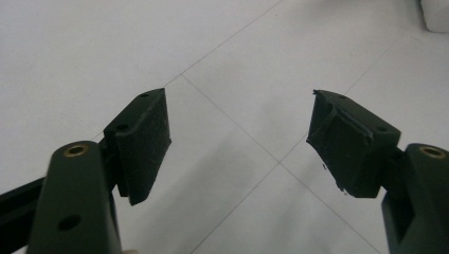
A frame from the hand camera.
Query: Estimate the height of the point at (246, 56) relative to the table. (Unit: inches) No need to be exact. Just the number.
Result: 0
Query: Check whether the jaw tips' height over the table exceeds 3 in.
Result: no
